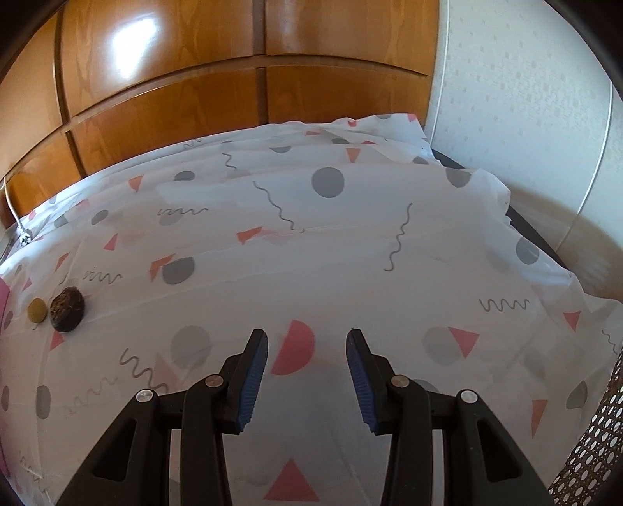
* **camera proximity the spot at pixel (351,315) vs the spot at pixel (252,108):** The spot at pixel (351,315)
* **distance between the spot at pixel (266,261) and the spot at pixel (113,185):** 338 millimetres
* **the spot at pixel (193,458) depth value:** 42 millimetres
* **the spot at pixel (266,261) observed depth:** 184 millimetres
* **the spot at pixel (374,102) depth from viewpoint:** 389 millimetres
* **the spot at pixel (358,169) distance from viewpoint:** 209 millimetres
